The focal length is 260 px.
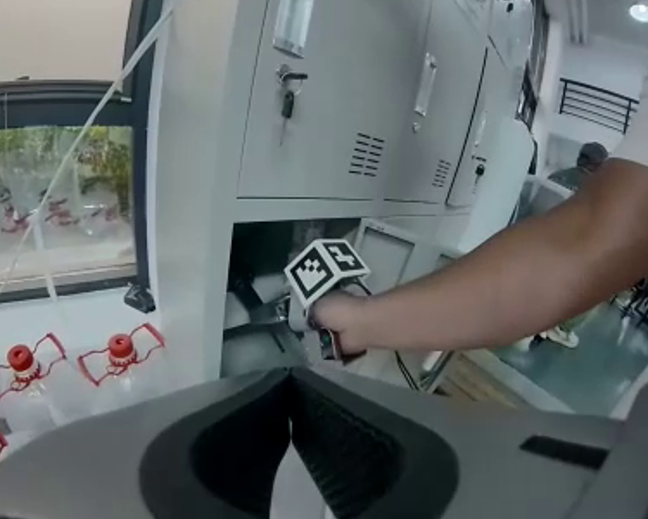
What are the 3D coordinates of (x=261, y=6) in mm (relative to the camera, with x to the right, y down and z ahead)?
(-52, -254, 190)

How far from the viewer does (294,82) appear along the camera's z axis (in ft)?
0.842

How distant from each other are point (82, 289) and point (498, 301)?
121.0 cm

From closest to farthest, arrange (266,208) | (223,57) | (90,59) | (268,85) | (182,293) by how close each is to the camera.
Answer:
1. (223,57)
2. (268,85)
3. (266,208)
4. (182,293)
5. (90,59)

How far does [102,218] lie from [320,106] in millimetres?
943

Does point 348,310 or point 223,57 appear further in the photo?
point 348,310

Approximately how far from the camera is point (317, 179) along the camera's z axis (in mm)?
348

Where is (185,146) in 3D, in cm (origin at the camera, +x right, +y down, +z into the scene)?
(-19.3, -16.2, 31.6)

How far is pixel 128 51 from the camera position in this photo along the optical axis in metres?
0.529

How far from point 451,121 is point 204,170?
1.763 feet

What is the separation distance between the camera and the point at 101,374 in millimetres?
475

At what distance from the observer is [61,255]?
2.287ft

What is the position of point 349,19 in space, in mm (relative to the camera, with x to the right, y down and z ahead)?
(44, -299, 257)

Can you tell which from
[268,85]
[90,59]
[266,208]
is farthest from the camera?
[90,59]

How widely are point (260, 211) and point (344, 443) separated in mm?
278

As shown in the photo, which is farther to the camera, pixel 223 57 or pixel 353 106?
pixel 353 106

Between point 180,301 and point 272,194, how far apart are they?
275 millimetres

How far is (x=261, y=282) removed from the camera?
568 mm

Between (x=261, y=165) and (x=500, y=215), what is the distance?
3.713 ft

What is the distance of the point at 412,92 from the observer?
0.395 m

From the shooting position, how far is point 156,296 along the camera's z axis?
812 millimetres

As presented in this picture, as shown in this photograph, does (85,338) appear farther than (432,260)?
Yes

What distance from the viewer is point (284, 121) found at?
0.273m
